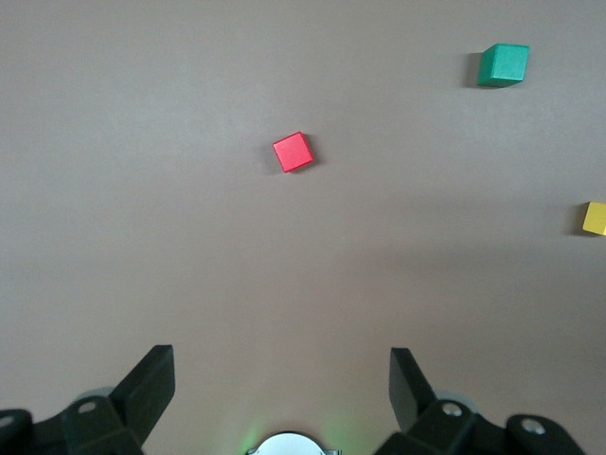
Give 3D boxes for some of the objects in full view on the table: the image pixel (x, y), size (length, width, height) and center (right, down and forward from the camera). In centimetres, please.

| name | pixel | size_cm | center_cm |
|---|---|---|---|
| teal cube | [502, 64] | [5.7, 5.7, 4.9] | [30.1, -24.4, 55.9] |

